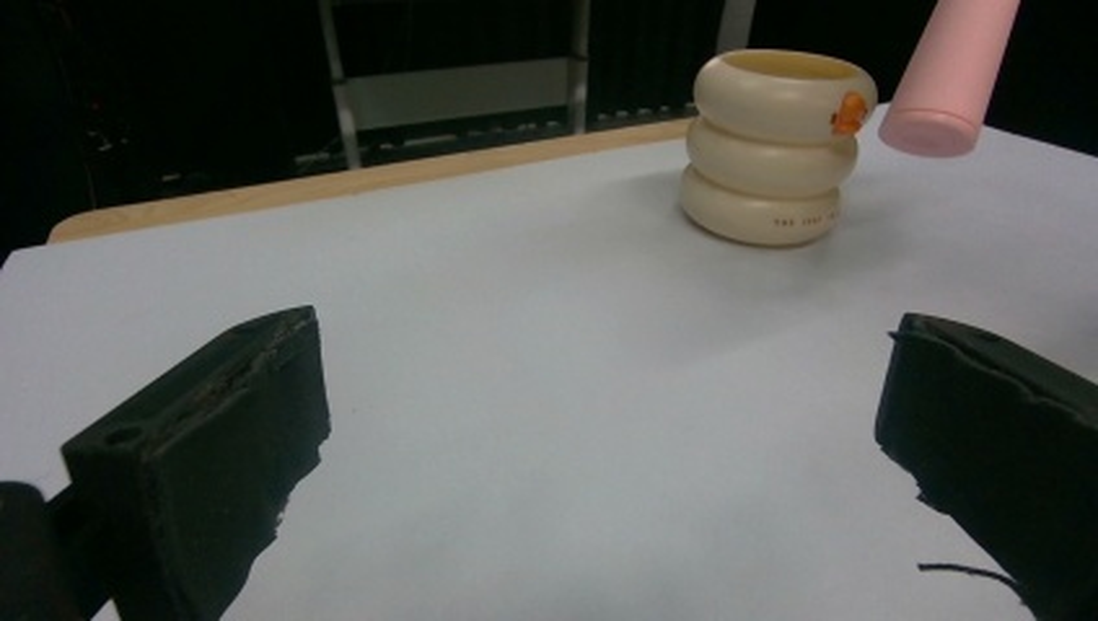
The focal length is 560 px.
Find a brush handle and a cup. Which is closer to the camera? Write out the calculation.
Brush handle: pixel (930, 122), depth ≈ 19.7 cm
Cup: pixel (783, 99), depth ≈ 30.0 cm
Depths: 19.7 < 30.0
Closer to the camera: brush handle
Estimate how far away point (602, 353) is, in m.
0.266
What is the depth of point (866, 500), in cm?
20.2
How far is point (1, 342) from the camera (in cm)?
26.4
